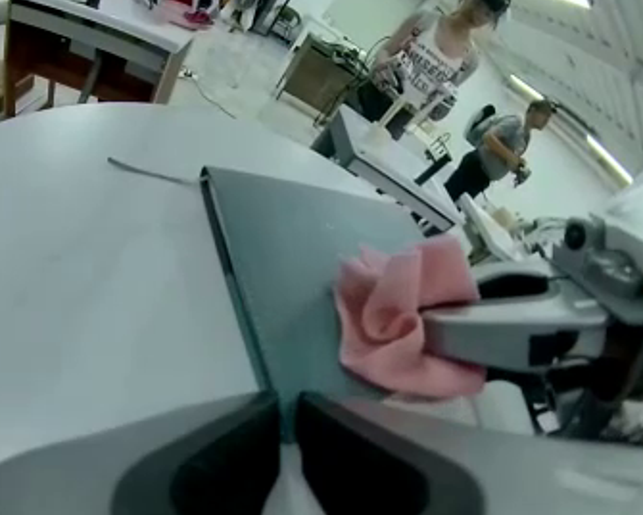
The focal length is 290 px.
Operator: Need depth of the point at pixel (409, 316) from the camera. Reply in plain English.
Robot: Depth: 0.147 metres.
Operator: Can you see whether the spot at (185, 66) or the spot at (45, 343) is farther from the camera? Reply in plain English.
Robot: It's the spot at (185, 66).
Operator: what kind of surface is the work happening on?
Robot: It's a smooth white tabletop with a curved edge.
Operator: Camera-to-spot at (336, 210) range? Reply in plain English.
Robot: The depth is 0.190 metres.
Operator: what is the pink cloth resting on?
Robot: The pink cloth is on the flat grey-green item that lies on the table.
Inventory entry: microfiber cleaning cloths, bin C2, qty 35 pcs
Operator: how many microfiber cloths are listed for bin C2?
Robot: Bin C2 is listed with 35 pcs of microfiber cloths.
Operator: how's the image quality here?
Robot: Soft and a bit blurry
